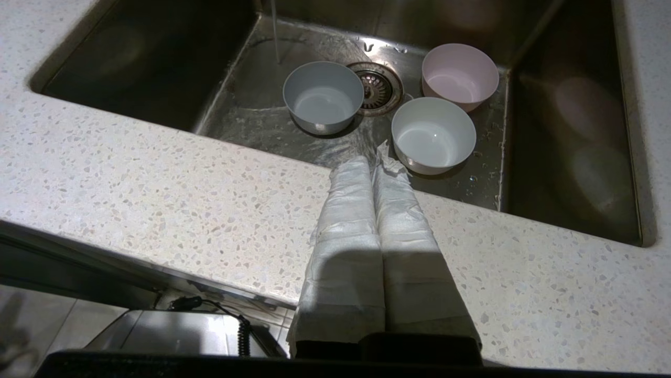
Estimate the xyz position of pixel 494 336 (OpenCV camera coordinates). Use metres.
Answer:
(0.092, 0.085, 0.194)

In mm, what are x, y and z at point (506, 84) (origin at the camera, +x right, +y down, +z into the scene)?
(294, -183, 581)

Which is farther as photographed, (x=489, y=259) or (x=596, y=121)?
(x=596, y=121)

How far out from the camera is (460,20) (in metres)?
0.539

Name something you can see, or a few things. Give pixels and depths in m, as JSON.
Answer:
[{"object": "blue bowl", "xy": [323, 97], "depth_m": 0.549}, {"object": "mint-white bowl", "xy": [433, 134], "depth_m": 0.520}]

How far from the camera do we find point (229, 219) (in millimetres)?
220

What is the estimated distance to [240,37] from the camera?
586mm

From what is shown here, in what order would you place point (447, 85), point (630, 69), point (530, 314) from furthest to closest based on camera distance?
point (447, 85) > point (630, 69) > point (530, 314)

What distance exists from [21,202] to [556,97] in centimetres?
54.4

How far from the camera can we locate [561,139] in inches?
15.51

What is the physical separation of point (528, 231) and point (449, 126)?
1.039 ft

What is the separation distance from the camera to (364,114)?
0.539m

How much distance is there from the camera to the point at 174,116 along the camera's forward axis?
463 mm

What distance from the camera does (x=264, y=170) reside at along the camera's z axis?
0.238m

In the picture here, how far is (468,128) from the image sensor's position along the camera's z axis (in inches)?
19.71

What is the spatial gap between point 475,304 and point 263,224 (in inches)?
5.53

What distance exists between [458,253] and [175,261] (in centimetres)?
17.7

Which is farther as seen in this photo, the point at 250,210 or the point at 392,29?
the point at 392,29
